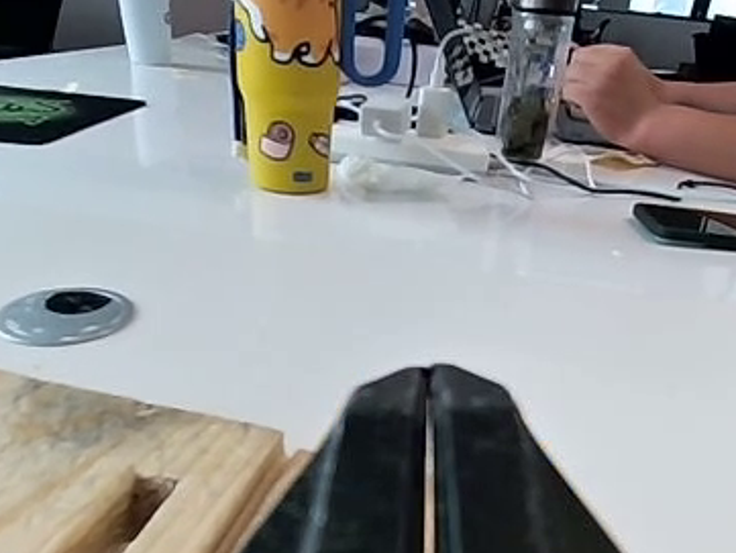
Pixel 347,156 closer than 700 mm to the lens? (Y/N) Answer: Y.
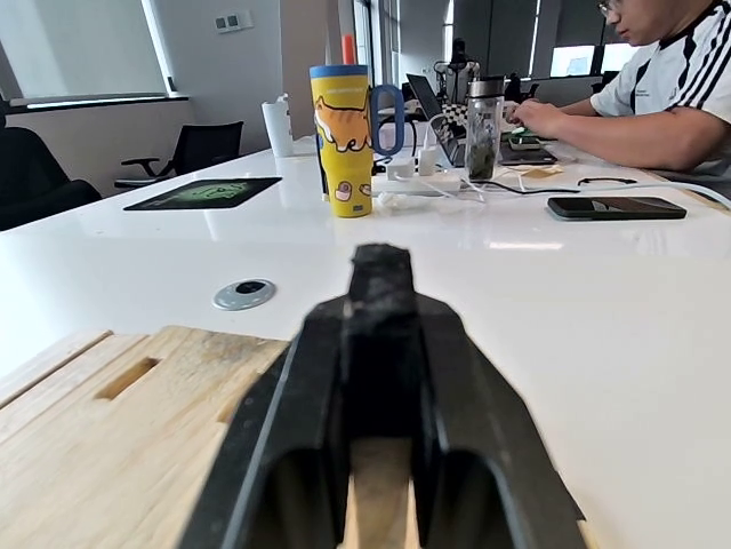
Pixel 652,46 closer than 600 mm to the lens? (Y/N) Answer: N.
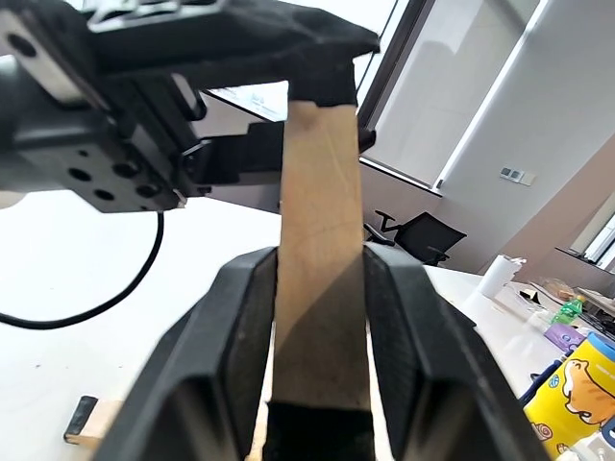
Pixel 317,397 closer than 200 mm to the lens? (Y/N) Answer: Y.
